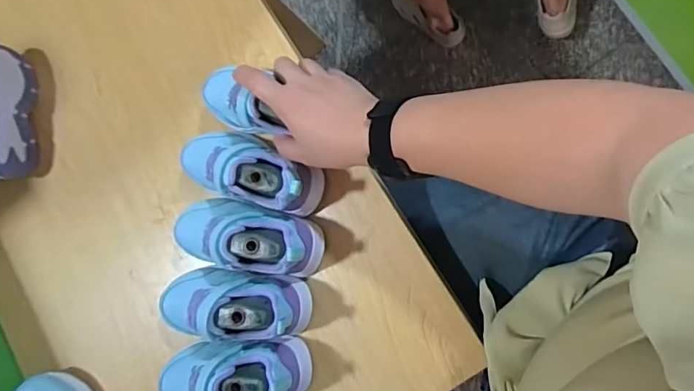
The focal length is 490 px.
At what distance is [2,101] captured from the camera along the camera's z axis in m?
0.618

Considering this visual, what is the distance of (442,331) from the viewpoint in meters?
0.476

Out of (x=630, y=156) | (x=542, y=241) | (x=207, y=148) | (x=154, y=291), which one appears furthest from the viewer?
(x=154, y=291)

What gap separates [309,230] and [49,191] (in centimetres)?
34.8

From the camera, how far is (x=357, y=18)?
4.384 ft

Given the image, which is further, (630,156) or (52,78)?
(52,78)

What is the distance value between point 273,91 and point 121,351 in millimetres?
358

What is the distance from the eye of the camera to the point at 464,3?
1244 millimetres

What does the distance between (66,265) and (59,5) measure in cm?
30.9

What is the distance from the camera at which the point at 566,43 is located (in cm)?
114.6

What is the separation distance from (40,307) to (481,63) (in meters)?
1.031

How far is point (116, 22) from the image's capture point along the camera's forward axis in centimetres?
60.6

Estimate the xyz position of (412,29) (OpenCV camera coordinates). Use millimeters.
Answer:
(181, -444, 1263)

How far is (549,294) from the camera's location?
399 mm

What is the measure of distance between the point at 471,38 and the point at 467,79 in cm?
10.8

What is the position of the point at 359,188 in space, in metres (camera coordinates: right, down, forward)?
(0.016, -0.008, 0.518)

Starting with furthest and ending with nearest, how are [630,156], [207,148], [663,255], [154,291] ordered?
[154,291], [207,148], [630,156], [663,255]

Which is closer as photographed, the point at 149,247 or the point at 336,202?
the point at 336,202

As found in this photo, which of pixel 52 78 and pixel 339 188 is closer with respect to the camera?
pixel 339 188

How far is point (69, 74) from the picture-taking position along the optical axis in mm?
634

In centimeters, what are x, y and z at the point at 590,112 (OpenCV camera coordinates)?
(14.8, -5.0, 27.4)

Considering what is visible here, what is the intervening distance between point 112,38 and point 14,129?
15.5 cm

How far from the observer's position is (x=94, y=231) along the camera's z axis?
2.023 feet
